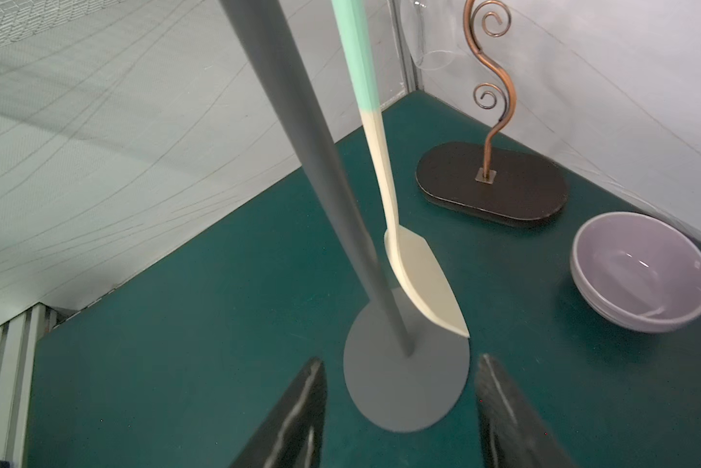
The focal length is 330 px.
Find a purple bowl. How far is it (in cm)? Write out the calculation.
Pixel: (641, 270)
Opposite edges: (616, 323), (665, 223)
Apparent size = sqrt((665 - 616)^2 + (323 - 223)^2) = 111 px
Actual size ≈ 11.8 cm
Depth = focal length * actual size / apparent size = 330 * 11.8 / 111 = 35.1 cm
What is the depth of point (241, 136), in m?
0.551
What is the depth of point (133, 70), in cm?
42.9
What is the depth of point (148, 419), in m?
0.372
